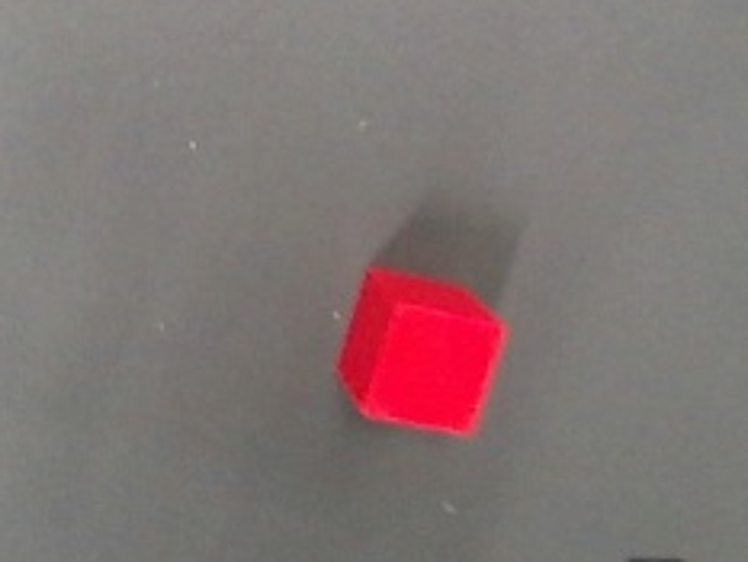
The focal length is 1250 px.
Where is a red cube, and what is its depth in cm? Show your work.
Pixel: (425, 342)
Endpoints: (347, 330), (491, 376)
Size in pixels = sqrt((491 - 347)^2 + (376 - 330)^2) = 151 px
Physical size: about 4.6 cm
Distance from the camera = focal length * physical size / size in pixels = 1250 * 4.6 / 151 = 38.1 cm
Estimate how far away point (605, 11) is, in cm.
38.1
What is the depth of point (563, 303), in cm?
40.0
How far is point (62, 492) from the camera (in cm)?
37.7
